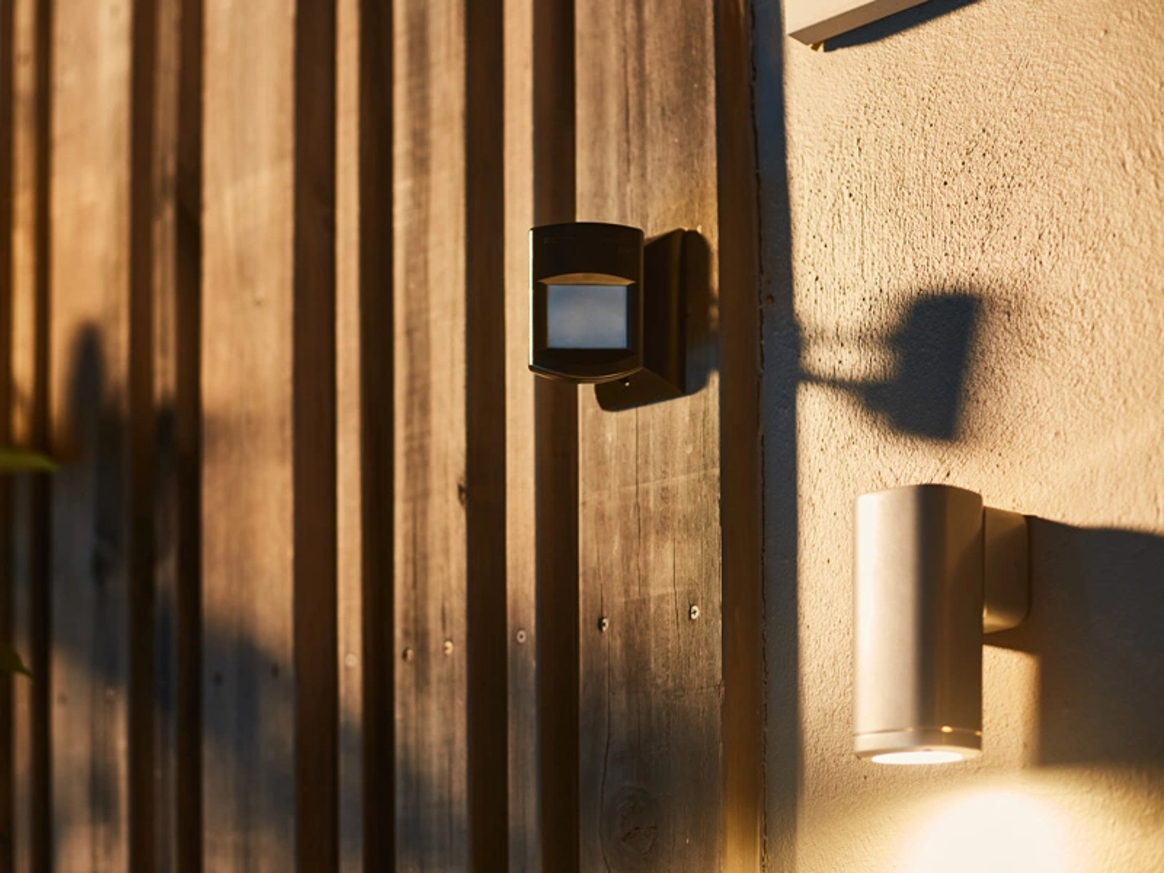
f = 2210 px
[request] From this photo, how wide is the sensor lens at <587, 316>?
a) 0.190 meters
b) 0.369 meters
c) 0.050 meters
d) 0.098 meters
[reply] c
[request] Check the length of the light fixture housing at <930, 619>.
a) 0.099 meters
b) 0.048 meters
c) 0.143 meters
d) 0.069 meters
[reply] c
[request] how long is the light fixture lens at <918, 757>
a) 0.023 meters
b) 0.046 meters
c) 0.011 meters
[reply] b
